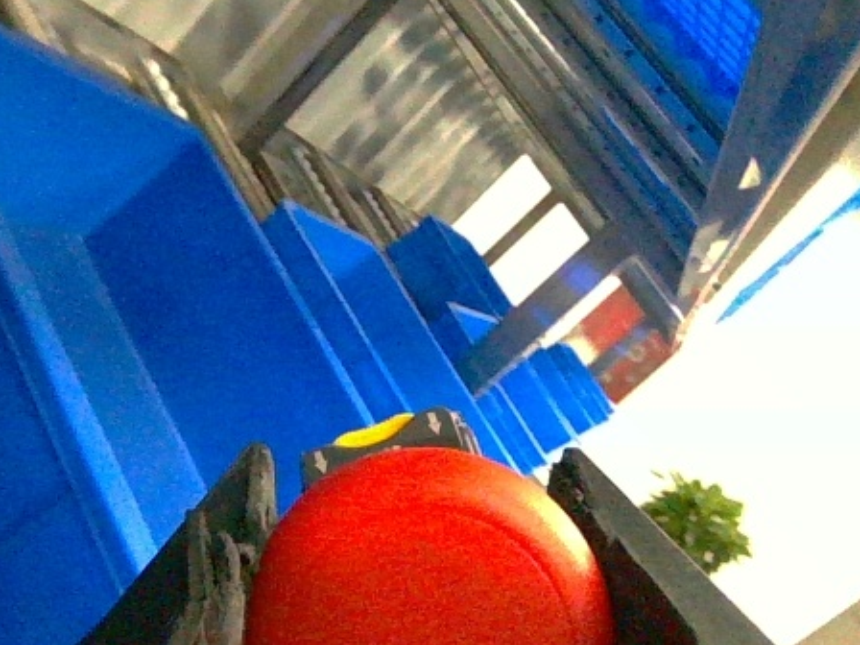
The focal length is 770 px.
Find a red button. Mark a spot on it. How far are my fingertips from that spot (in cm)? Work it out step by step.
Where the fingertips would meet: at (410, 467), depth ≈ 10.2 cm
Red button: at (429, 615), depth ≈ 7.3 cm
Ahead = object depth - fingertip depth = 7.3 - 10.2 = -2.9 cm
Right of the fingertips ≈ -0.1 cm
Down from the fingertips ≈ 0.8 cm
Distance = √(ahead² + right² + down²) = √((-2.9)² + (-0.1)² + 0.8²) = 3.0 cm
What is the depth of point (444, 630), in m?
0.07
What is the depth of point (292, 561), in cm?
7.6
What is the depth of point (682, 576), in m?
0.07
